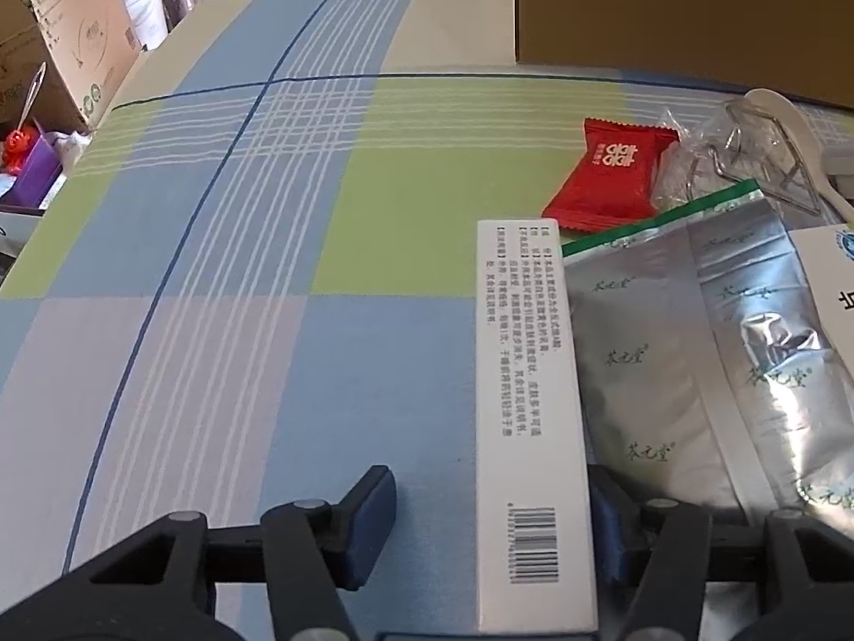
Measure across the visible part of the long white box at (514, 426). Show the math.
Actual span ≈ 2.6 cm
Endpoints: (475, 427), (582, 425)
Apparent span = √((582 - 475)² + (427 - 425)²) = 107 px
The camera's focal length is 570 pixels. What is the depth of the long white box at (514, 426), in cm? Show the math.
Distance from the camera = focal length × actual span / apparent span = 570 × 2.6 / 107 = 13.9 cm
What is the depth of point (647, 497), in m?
0.14
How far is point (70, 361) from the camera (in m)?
0.20
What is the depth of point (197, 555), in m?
0.08
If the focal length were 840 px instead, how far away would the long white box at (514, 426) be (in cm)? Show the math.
Distance from the camera = focal length × actual span / apparent span = 840 × 2.6 / 107 = 20.4 cm
